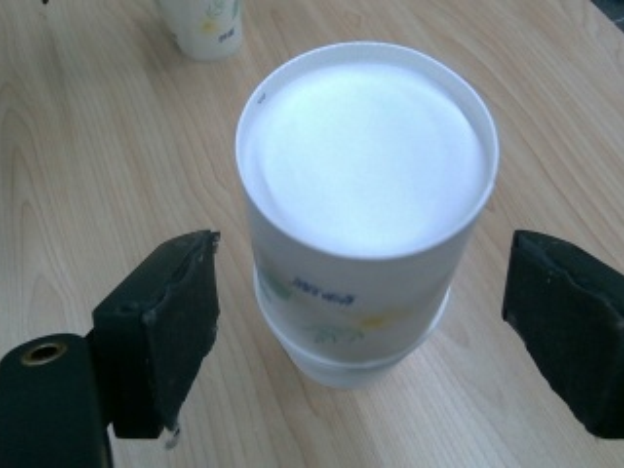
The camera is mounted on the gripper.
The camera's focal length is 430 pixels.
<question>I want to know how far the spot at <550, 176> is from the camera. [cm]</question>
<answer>28.4cm</answer>
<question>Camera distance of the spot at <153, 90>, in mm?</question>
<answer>332mm</answer>
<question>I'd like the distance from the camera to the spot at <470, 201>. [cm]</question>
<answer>10.3cm</answer>
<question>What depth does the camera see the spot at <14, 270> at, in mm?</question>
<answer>278mm</answer>
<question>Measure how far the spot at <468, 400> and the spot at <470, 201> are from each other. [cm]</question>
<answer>16.9cm</answer>
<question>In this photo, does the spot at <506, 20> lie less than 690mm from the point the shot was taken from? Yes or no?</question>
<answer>yes</answer>
